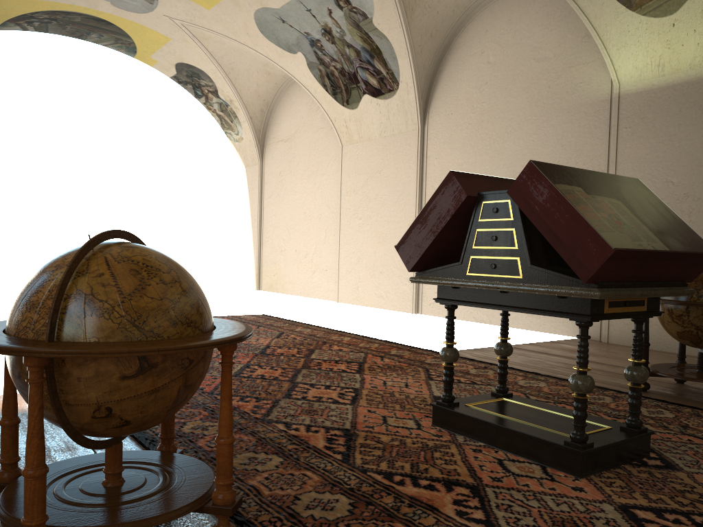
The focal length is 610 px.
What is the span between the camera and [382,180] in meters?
14.8

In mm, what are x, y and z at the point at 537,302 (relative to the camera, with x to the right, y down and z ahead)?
(1216, 174, 3987)

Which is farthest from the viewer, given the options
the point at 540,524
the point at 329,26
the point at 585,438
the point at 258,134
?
the point at 258,134

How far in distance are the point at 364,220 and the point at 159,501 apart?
12981mm

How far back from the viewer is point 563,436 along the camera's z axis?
3994 mm

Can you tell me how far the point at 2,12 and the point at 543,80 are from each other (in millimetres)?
13619

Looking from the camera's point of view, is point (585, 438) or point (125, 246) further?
point (585, 438)

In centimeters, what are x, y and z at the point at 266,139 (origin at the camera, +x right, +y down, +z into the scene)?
(-277, -445, 1991)

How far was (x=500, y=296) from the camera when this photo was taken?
4.24 meters

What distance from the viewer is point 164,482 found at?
9.56ft

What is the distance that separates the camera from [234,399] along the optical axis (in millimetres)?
5433

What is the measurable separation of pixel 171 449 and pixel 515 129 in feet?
32.7

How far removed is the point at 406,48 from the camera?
1277cm

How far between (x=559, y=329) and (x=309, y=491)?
843 cm

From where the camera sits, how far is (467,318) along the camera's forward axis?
1267 cm

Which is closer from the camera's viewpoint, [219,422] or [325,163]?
[219,422]

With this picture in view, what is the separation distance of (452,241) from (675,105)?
6509 mm

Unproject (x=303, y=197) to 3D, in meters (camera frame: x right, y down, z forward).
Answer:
(-1.41, -2.30, 18.00)

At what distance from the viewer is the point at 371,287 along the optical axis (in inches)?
597

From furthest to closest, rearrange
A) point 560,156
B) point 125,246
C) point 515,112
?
point 515,112, point 560,156, point 125,246

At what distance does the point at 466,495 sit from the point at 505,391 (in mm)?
1807

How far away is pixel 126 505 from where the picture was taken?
8.69 feet

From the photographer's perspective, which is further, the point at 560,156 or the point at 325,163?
the point at 325,163
